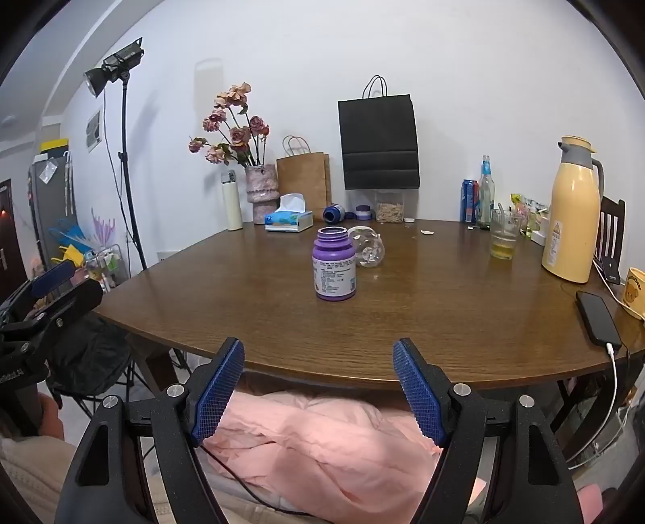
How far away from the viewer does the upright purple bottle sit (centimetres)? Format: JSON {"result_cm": 34.5}
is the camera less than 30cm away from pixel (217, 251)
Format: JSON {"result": false}
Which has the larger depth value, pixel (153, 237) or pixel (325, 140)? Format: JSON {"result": "pixel (153, 237)"}
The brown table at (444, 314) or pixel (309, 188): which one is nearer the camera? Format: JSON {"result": "brown table at (444, 314)"}
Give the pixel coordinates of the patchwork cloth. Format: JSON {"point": null}
